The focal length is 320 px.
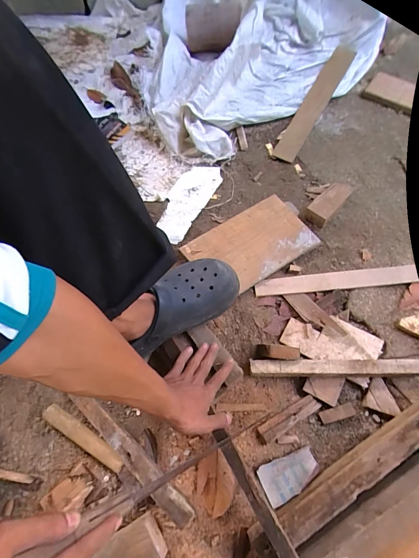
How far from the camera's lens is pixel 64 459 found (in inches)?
21.81

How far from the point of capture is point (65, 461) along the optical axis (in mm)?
553

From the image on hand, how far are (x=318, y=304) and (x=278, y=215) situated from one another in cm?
23.7

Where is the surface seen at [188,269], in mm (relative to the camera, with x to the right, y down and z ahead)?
(-37, -17, 572)

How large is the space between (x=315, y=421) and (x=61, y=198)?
21.63 inches

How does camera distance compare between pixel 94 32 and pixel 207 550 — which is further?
pixel 94 32

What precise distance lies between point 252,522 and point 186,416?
0.24 metres

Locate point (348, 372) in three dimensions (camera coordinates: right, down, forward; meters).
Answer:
(0.249, 0.167, 0.571)

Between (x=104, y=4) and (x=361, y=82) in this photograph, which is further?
(x=104, y=4)

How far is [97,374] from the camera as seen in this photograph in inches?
11.43

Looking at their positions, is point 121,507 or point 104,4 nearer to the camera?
point 121,507

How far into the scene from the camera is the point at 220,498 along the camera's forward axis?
20.15 inches

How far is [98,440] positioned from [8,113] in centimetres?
51.8

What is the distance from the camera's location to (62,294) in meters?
0.25

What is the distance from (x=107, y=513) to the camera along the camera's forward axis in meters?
0.31

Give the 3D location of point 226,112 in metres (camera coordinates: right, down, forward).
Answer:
(0.046, -0.448, 0.857)

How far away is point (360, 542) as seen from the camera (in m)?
0.44

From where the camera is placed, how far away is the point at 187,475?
533 mm

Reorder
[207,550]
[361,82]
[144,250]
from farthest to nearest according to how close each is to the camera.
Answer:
[361,82] > [207,550] > [144,250]

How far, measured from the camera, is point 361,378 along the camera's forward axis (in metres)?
0.60

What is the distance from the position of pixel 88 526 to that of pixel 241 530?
0.31m

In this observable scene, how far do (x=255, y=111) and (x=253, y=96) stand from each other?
81 mm

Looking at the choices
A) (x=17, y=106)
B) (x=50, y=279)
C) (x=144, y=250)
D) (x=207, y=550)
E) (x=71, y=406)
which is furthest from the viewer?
(x=71, y=406)
